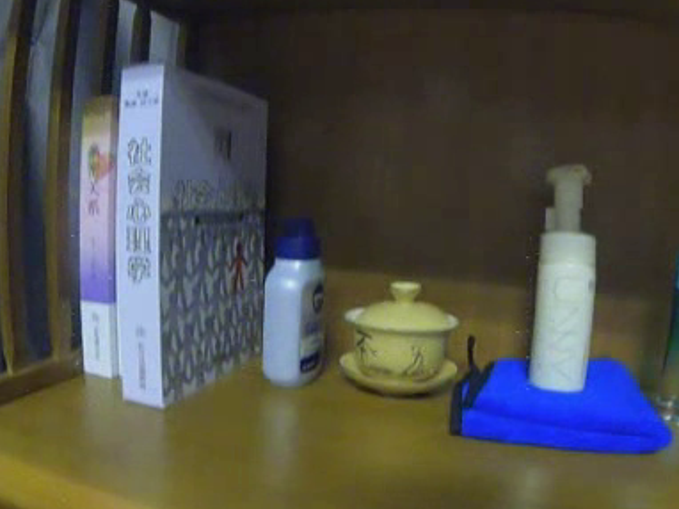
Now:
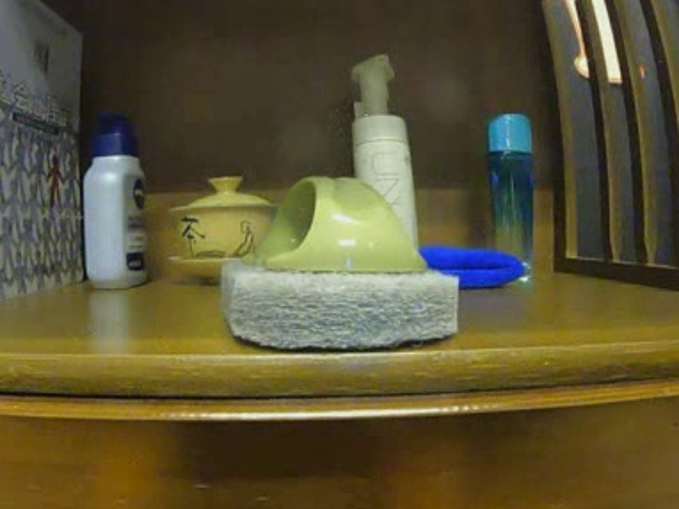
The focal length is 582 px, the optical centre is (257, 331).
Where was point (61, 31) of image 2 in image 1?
[243, 106]
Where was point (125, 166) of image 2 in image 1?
[306, 272]
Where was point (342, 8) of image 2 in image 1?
[546, 78]
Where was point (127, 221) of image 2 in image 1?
[304, 327]
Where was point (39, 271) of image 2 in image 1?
[219, 359]
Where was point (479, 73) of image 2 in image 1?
out of view
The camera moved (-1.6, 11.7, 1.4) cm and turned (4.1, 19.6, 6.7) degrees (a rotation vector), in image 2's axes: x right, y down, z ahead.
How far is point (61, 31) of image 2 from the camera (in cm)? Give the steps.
In image 1: (243, 106)
Lens distortion: too large to triangulate
Depth by eye ≈ 39.7 cm
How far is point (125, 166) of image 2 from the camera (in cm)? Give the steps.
In image 1: (306, 272)
Lens distortion: too large to triangulate
Depth by eye ≈ 38.1 cm
